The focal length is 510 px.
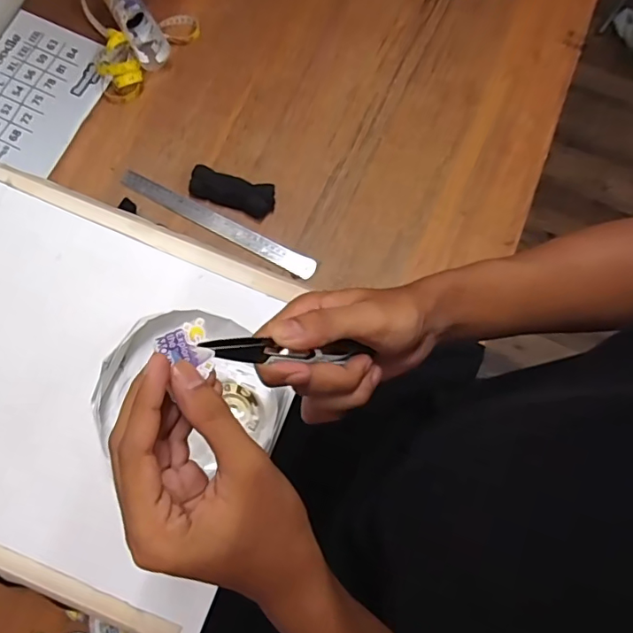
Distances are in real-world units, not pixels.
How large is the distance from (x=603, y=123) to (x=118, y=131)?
1821mm

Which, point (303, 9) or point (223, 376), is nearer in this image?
point (223, 376)

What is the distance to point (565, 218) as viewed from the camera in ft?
6.093

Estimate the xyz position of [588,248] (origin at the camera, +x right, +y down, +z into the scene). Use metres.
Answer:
(0.196, -0.049, 0.412)

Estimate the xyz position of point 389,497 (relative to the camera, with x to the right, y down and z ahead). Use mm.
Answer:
(74, 193, 550)

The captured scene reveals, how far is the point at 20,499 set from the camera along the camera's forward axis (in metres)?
0.480

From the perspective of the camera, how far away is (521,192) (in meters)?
0.870

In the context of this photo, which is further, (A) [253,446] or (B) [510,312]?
(B) [510,312]

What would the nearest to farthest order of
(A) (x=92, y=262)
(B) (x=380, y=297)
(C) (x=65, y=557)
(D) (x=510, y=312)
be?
(B) (x=380, y=297), (D) (x=510, y=312), (C) (x=65, y=557), (A) (x=92, y=262)

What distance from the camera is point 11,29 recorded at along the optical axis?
32.74 inches

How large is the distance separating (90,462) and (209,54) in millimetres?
693

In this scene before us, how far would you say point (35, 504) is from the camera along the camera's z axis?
0.482m

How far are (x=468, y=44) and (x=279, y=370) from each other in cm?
84.0

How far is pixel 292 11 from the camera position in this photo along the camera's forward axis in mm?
924

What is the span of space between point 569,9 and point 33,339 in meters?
1.022

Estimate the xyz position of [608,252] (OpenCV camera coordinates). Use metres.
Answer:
(0.211, -0.045, 0.415)

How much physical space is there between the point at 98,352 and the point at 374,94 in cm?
61.8

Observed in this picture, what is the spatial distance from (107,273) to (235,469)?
38.4 centimetres

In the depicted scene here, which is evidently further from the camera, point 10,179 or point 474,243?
point 474,243

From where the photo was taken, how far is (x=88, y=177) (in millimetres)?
771

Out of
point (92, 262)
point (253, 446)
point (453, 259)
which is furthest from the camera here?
point (453, 259)

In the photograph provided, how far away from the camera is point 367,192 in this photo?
32.14 inches

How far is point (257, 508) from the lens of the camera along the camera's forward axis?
24.6 cm
